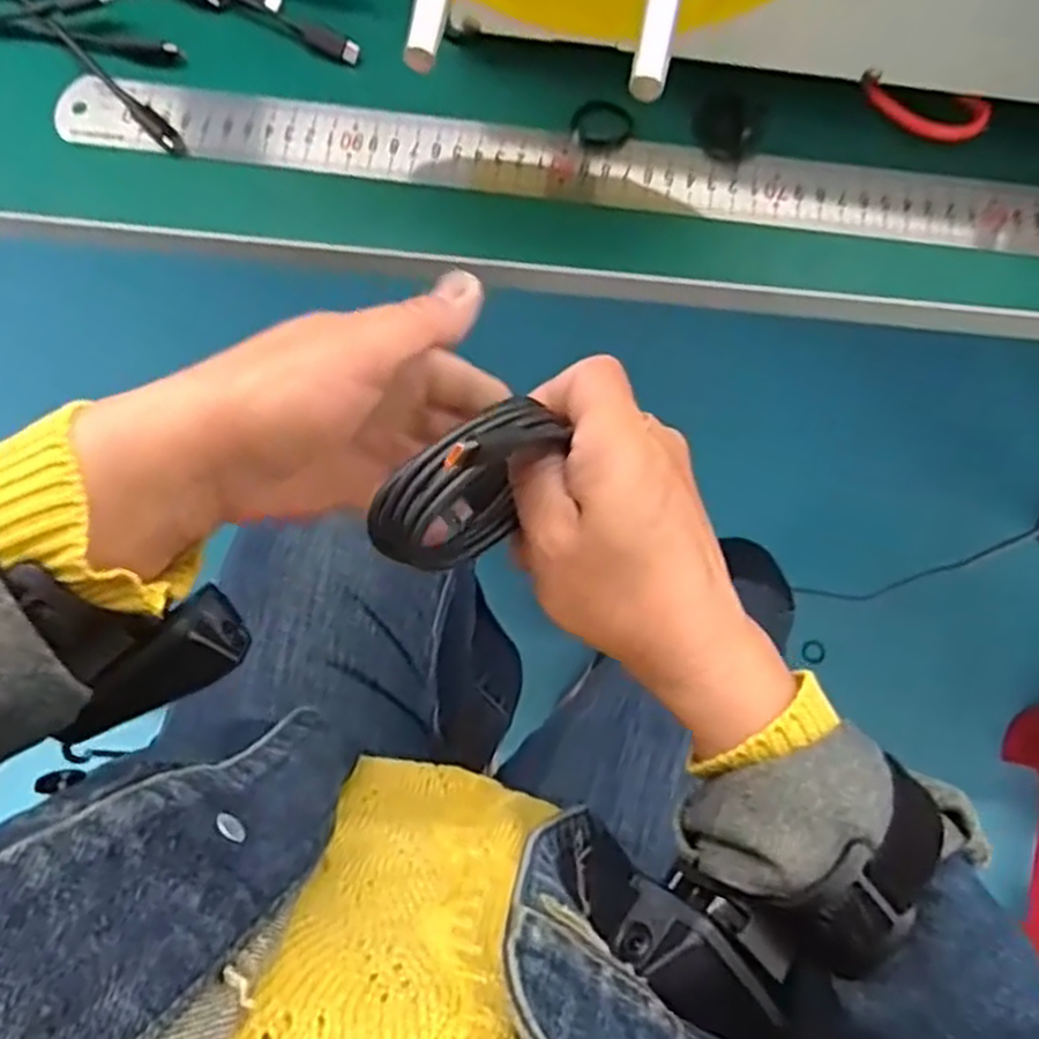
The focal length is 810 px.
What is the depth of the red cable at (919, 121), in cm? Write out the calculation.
Edge pixels: (861, 88), (990, 121)
True size ≈ 6.2 cm
Size in pixels = √((990 − 861)² + (121 − 88)²) = 133 px
Distance = focal length × true size ÷ size in pixels = 810 × 6.2 ÷ 133 = 37.8 cm
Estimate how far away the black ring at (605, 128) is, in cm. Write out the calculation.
Edge pixels: (569, 125), (634, 125)
True size ≈ 3.1 cm
Size in pixels = 634 − 569 = 65 px
Distance = focal length × true size ÷ size in pixels = 810 × 3.1 ÷ 65 = 38.6 cm
